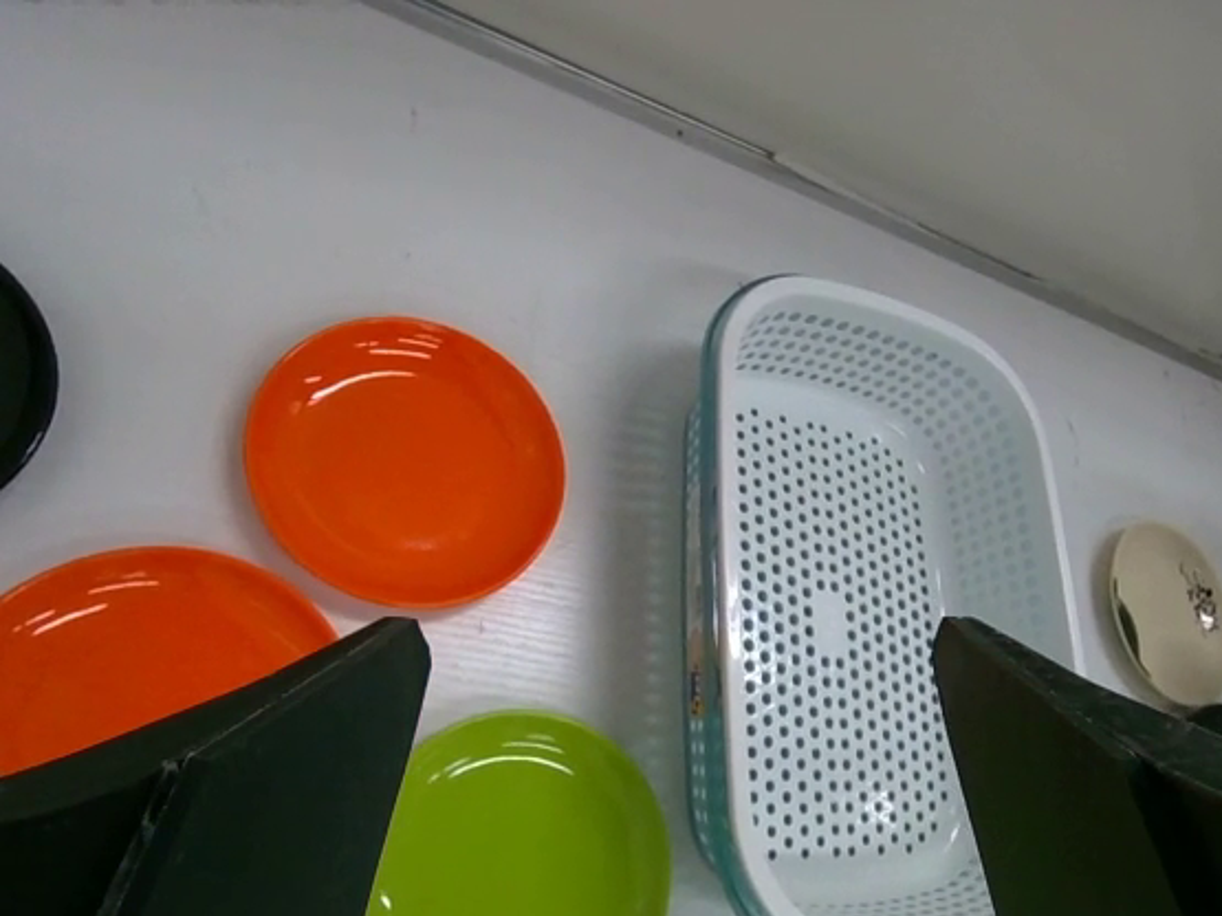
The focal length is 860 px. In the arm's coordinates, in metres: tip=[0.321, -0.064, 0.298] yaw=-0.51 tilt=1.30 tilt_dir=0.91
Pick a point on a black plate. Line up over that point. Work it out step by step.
Black plate: pixel (27, 346)
Going straight down, the gripper lands at: (395, 780)
Gap right in the picture ~ -0.169 m
Gap up in the picture ~ 0.165 m
Picture right, in the arm's axes = (cos(yaw), sin(yaw)) = (cos(-0.51), sin(-0.51)) = (0.873, -0.488)
Picture up, in the arm's axes = (-sin(yaw), cos(yaw)) = (0.488, 0.873)
Move = gap right * picture right + gap up * picture up = -0.169 * (0.873, -0.488) + 0.165 * (0.488, 0.873) = (-0.067, 0.227) m
Target = tip + move = (0.321, -0.064) + (-0.067, 0.227) = (0.254, 0.163) m
Distance to move = sqrt((-0.067)**2 + 0.227**2) = 0.237 m
Lined up already (within 0.02 m)? 0.237 >= 0.02, so no
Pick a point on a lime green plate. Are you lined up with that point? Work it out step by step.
Lime green plate: pixel (520, 892)
Going straight down, the gripper lands at: (395, 780)
Gap right in the picture ~ 0.061 m
Gap up in the picture ~ -0.047 m
Picture right, in the arm's axes = (cos(yaw), sin(yaw)) = (cos(-0.51), sin(-0.51)) = (0.873, -0.488)
Picture up, in the arm's axes = (-sin(yaw), cos(yaw)) = (0.488, 0.873)
Move = gap right * picture right + gap up * picture up = 0.061 * (0.873, -0.488) + (-0.047) * (0.488, 0.873) = (0.030, -0.071) m
Target = tip + move = (0.321, -0.064) + (0.030, -0.071) = (0.351, -0.135) m
Distance to move = sqrt(0.030**2 + (-0.071)**2) = 0.077 m
Lined up (within 0.02 m)? 0.077 >= 0.02, so no
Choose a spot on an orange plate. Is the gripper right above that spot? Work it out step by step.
Orange plate: pixel (404, 452)
Going straight down, the gripper lands at: (395, 780)
Gap right in the picture ~ -0.015 m
Gap up in the picture ~ 0.156 m
Picture right, in the arm's axes = (cos(yaw), sin(yaw)) = (cos(-0.51), sin(-0.51)) = (0.873, -0.488)
Picture up, in the arm's axes = (-sin(yaw), cos(yaw)) = (0.488, 0.873)
Move = gap right * picture right + gap up * picture up = -0.015 * (0.873, -0.488) + 0.156 * (0.488, 0.873) = (0.063, 0.144) m
Target = tip + move = (0.321, -0.064) + (0.063, 0.144) = (0.384, 0.080) m
Distance to move = sqrt(0.063**2 + 0.144**2) = 0.157 m
Lined up (within 0.02 m)? 0.157 >= 0.02, so no
